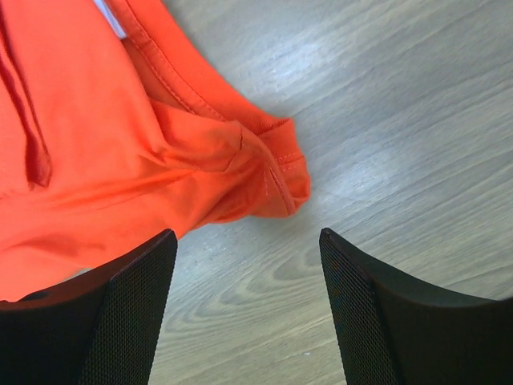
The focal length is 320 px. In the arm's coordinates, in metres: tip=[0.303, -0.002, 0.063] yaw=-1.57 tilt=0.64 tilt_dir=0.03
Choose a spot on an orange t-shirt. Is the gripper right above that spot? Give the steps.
Orange t-shirt: pixel (129, 143)
Spot straight below the gripper: (250, 210)
Gap right in the image ≈ -0.065 m
Gap up in the image ≈ 0.042 m
Image right, in the arm's axes = (cos(yaw), sin(yaw)) = (cos(-1.57), sin(-1.57)) = (0.001, -1.000)
Image up, in the arm's axes = (-sin(yaw), cos(yaw)) = (1.000, 0.001)
Move = gap right · image right + gap up · image up = -0.065 · (0.001, -1.000) + 0.042 · (1.000, 0.001) = (0.042, 0.065) m
New position = tip + move = (0.303, -0.002) + (0.042, 0.065) = (0.345, 0.063) m
Length of the move = √(0.042² + 0.065²) = 0.077 m
Lined up (within 0.02 m)? 0.077 ≥ 0.02, so no
